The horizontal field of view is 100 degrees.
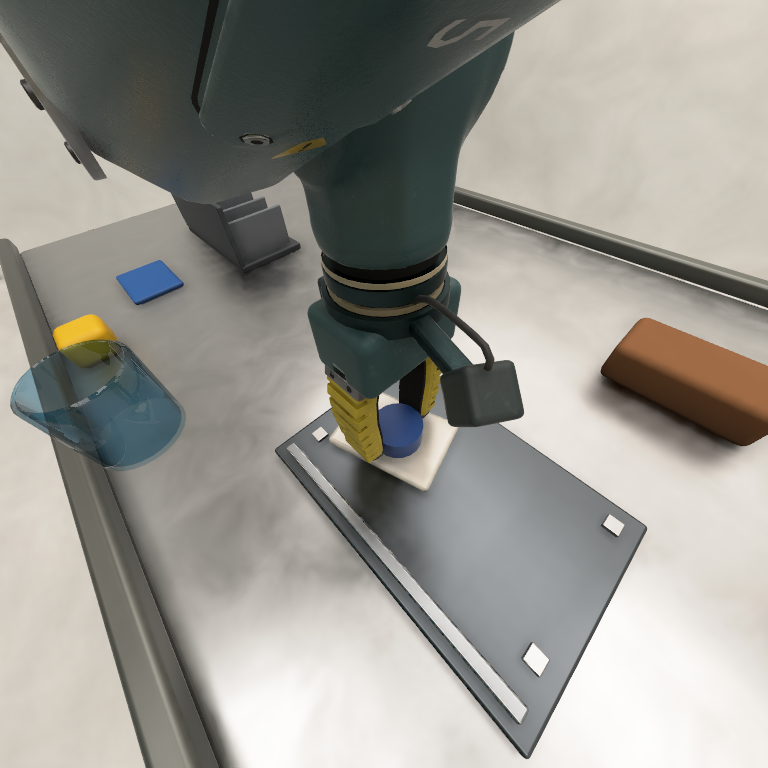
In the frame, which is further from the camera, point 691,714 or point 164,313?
point 164,313

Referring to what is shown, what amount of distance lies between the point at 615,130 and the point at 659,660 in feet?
8.309

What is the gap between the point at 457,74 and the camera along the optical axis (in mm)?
92

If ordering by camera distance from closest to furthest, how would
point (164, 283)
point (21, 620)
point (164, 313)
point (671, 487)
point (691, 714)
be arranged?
point (691, 714) → point (671, 487) → point (164, 313) → point (164, 283) → point (21, 620)

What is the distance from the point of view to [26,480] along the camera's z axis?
122.2 cm

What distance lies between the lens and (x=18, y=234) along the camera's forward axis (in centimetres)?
212.7

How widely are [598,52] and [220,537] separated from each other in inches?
105.13

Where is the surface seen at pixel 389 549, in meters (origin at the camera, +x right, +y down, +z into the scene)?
(0.004, 0.123, 0.236)

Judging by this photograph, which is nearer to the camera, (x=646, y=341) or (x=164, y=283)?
(x=646, y=341)

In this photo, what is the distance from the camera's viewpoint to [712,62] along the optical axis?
1.442 metres

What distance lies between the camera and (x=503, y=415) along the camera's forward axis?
121 mm

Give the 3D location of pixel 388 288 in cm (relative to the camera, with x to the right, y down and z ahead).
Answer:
(0.2, -4.2, 14.0)

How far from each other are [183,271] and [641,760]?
0.699 metres

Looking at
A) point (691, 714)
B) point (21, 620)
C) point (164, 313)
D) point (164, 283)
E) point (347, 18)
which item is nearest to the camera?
point (347, 18)

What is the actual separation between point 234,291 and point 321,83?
0.508 m

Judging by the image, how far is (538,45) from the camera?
183.4 centimetres

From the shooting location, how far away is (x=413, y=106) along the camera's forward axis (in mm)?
90

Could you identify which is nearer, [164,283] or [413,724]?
[413,724]

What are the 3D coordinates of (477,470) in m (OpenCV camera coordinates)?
(0.080, 0.074, 0.272)

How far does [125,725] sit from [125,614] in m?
1.028

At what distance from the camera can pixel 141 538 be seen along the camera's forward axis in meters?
0.258

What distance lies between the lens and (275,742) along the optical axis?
18.3 cm

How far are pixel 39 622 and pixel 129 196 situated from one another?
2.732 m
